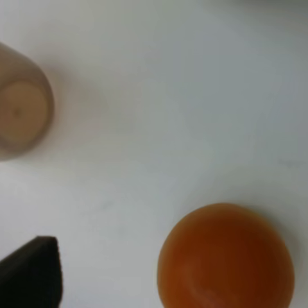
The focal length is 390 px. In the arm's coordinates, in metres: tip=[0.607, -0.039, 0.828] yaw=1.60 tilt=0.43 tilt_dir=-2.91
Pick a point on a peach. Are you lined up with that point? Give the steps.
Peach: at (225, 256)
Going straight down, the gripper lands at: (225, 225)
Offset right in the image ~ 0.001 m
Offset up in the image ~ -0.012 m
Image right, in the arm's axes = (cos(yaw), sin(yaw)) = (cos(1.60), sin(1.60)) = (-0.029, 1.000)
Image up, in the arm's axes = (-sin(yaw), cos(yaw)) = (-1.000, -0.029)
Move = offset right * image right + offset up * image up = 0.001 * (-0.029, 1.000) + (-0.012) * (-1.000, -0.029) = (0.012, 0.001) m
New position = tip + move = (0.607, -0.039) + (0.012, 0.001) = (0.619, -0.038) m
Length of the move = sqrt(0.012**2 + 0.001**2) = 0.012 m
Lined up (within 0.02 m)? 0.012 < 0.02, so yes
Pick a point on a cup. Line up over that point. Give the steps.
Cup: at (20, 109)
Going straight down, the gripper lands at: (225, 225)
Offset right in the image ~ -0.101 m
Offset up in the image ~ 0.057 m
Image right, in the arm's axes = (cos(yaw), sin(yaw)) = (cos(1.60), sin(1.60)) = (-0.029, 1.000)
Image up, in the arm's axes = (-sin(yaw), cos(yaw)) = (-1.000, -0.029)
Move = offset right * image right + offset up * image up = -0.101 * (-0.029, 1.000) + 0.057 * (-1.000, -0.029) = (-0.054, -0.103) m
New position = tip + move = (0.607, -0.039) + (-0.054, -0.103) = (0.553, -0.142) m
Length of the move = sqrt((-0.054)**2 + (-0.103)**2) = 0.116 m
Lined up already (within 0.02 m)? 0.116 >= 0.02, so no
